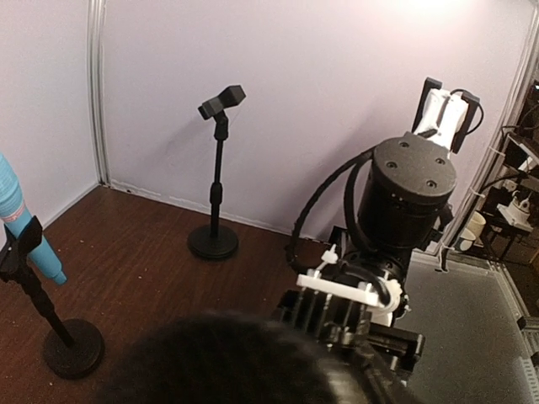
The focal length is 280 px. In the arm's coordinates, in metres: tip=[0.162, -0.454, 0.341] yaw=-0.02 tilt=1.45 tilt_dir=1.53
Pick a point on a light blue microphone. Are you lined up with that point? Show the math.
Light blue microphone: at (49, 268)
Where the gripper would land if lowered vertically: below the image
Offset right in the image ~ -0.284 m
Offset up in the image ~ 0.150 m
Image right, in the arm's axes = (cos(yaw), sin(yaw)) = (cos(-0.02), sin(-0.02)) = (1.000, -0.020)
Image up, in the arm's axes = (-sin(yaw), cos(yaw)) = (0.020, 1.000)
Move = offset right * image right + offset up * image up = -0.284 * (1.000, -0.020) + 0.150 * (0.020, 1.000) = (-0.281, 0.156) m
Target = tip + move = (0.162, -0.454) + (-0.281, 0.156) = (-0.119, -0.298) m
Length of the move = sqrt((-0.281)**2 + 0.156**2) = 0.321 m
Lined up (within 0.02 m)? 0.321 >= 0.02, so no
